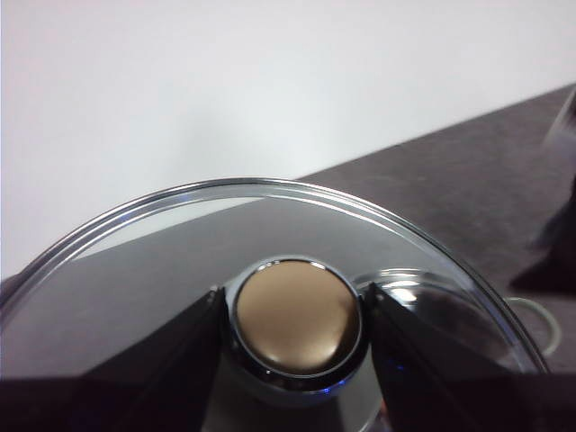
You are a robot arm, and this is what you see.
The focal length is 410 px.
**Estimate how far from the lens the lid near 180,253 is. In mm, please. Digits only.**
762

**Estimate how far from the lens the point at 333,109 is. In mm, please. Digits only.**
788

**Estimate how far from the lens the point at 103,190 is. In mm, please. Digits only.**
721

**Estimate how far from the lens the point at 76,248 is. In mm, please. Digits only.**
199

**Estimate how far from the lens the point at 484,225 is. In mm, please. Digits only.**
697

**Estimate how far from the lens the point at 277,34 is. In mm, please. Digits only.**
679

